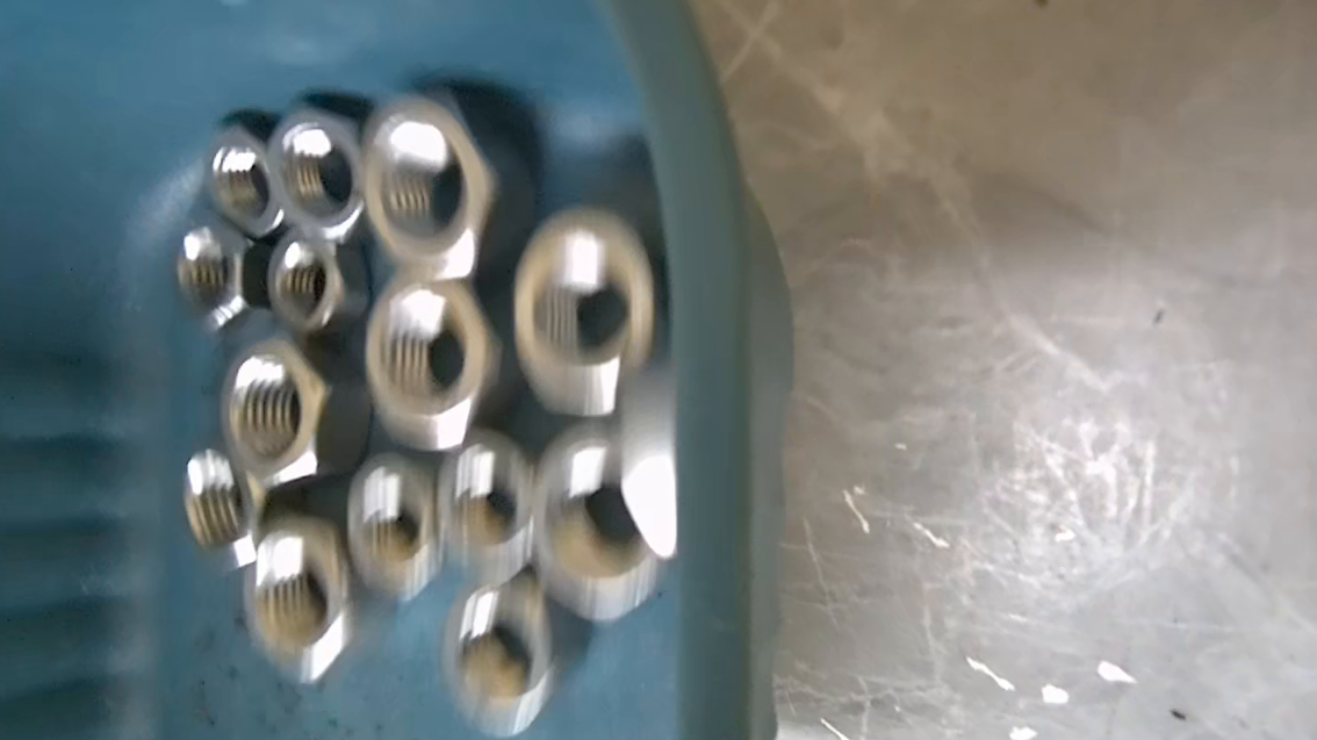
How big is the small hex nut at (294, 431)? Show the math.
True size ≈ 2.7 cm
Edge pixels: (228, 370), (338, 472)
Size in the image = √((338 - 228)² + (472 - 370)²) = 150 px
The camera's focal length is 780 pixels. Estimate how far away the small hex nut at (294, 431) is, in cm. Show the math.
Depth = focal length × true size / size in the image = 780 × 2.7 / 150 = 14.0 cm
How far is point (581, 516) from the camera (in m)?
0.13
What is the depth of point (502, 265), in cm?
13.2
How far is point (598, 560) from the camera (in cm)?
12.8
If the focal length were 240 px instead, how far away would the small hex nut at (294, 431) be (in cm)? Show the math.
Depth = focal length × true size / size in the image = 240 × 2.7 / 150 = 4.3 cm
